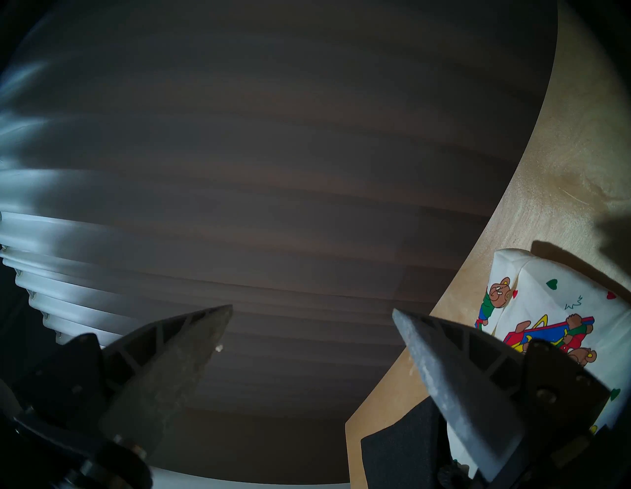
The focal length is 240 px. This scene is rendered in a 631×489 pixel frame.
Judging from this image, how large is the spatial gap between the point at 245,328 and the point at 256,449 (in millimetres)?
1474

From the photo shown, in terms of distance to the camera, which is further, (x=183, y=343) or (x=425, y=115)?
(x=425, y=115)

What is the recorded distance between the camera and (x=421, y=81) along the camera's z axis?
1.955 feet

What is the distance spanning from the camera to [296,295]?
107.4 cm

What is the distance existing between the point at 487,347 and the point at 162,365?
0.101 meters

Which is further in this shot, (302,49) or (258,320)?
(258,320)

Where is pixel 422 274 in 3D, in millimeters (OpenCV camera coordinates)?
(479, 135, 1012)

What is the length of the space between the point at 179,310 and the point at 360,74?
124.0cm

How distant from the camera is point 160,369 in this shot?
0.060 meters

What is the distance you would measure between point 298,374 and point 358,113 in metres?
1.462

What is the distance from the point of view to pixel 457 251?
3.099 feet

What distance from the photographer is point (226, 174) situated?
76.6 cm

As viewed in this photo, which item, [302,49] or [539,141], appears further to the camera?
[302,49]

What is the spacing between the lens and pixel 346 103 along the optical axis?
63.7 cm

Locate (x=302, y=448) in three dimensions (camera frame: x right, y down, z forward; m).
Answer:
(-0.080, 1.780, 1.846)

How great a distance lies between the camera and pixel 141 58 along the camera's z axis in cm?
53.4

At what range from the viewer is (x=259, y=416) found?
201.8 cm

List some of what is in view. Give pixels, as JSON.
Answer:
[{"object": "cream pants", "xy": [553, 307]}]
